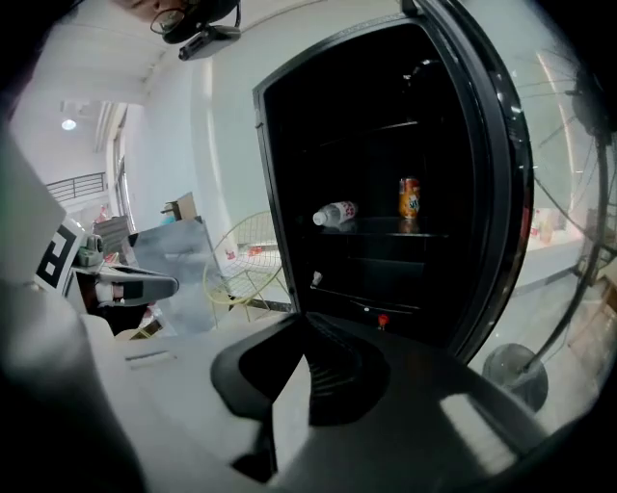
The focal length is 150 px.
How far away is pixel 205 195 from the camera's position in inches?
37.05

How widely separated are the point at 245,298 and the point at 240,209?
805 millimetres

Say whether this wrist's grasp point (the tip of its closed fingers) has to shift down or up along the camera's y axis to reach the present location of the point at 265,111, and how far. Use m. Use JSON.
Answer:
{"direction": "up", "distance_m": 0.321}

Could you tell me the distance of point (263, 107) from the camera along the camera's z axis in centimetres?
23.5

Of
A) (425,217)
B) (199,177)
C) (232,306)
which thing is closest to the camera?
(425,217)

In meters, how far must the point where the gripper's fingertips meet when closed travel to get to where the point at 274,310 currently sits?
1.08

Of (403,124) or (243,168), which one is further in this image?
(243,168)

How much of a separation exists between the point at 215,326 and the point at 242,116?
1612 mm

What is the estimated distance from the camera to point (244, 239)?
1.16 metres

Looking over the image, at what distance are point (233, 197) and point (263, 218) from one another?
31.2 cm

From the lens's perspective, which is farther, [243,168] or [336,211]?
[243,168]

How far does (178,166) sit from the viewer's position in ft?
2.91

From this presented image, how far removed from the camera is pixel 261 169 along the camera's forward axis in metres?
0.93

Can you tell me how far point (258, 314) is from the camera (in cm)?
100.5

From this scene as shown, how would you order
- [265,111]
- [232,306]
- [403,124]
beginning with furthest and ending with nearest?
[232,306], [265,111], [403,124]

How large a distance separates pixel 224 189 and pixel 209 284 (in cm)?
75.8

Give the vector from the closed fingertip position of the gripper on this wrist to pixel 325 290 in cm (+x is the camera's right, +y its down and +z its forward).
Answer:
(5.8, 8.1, 26.3)

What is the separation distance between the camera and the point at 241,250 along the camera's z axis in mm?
1187

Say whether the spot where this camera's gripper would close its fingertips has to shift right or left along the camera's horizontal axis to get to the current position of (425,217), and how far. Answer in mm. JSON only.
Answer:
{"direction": "right", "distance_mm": 352}

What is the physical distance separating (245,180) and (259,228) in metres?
0.38

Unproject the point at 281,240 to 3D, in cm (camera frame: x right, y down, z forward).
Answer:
(-5.4, 0.1, 32.1)

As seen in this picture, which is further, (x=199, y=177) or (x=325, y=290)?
(x=199, y=177)

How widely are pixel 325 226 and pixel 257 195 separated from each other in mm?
793

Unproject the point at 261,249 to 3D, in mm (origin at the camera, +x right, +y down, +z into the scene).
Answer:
(-361, 83, 1150)

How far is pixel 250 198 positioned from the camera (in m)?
1.02

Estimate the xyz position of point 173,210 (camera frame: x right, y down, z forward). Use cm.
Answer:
(-104.4, -23.0, 89.4)

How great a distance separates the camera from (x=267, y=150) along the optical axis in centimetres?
26.6
